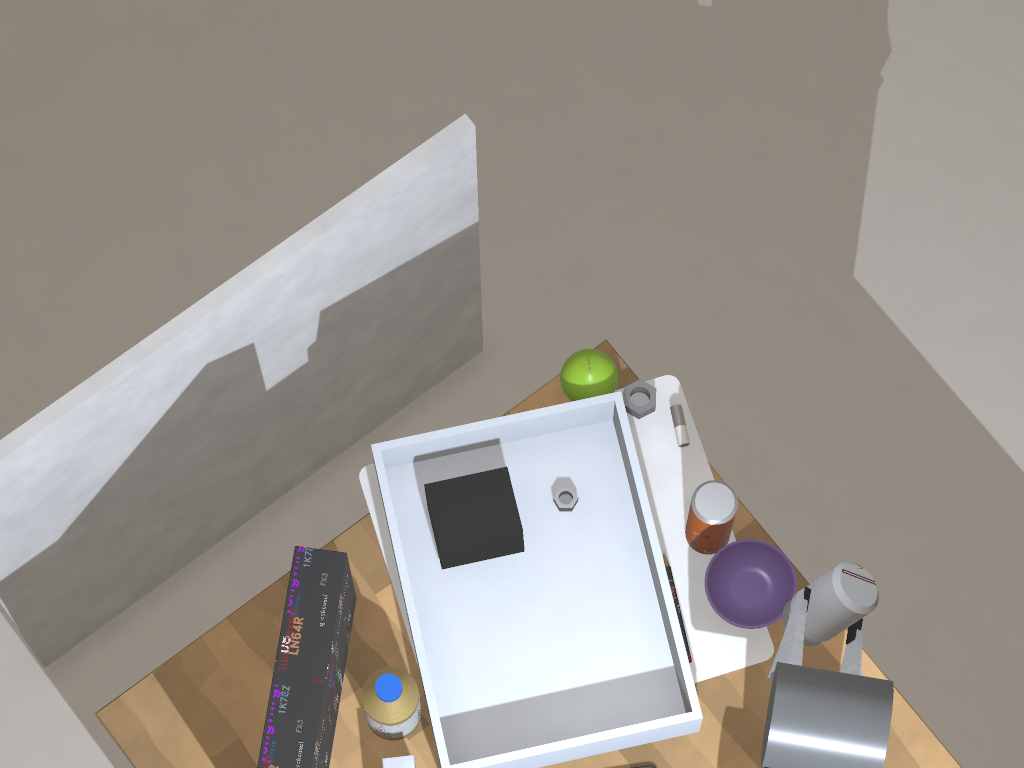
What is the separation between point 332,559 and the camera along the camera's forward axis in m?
3.10

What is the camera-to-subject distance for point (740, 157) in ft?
13.76

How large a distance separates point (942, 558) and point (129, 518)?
1160 mm

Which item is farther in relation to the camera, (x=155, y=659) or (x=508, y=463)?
(x=155, y=659)

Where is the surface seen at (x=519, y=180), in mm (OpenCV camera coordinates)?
(11, -303, 4184)

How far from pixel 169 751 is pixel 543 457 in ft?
1.83

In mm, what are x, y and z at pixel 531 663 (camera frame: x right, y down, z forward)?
(23, 325, 3267)

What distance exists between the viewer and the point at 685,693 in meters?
3.21

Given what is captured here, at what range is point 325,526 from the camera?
4010 millimetres

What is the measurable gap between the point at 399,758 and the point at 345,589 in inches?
7.86

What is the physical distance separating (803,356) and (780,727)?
4.574 feet

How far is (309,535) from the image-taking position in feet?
13.14

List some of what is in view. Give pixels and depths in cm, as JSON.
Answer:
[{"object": "box", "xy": [474, 517], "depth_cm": 325.3}, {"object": "nut", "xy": [563, 492], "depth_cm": 332.6}]

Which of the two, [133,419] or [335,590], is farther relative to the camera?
[133,419]

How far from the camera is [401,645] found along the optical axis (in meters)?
3.28

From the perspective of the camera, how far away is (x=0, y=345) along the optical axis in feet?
13.45

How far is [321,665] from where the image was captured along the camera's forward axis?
120.69 inches

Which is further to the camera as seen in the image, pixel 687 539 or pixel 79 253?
pixel 79 253
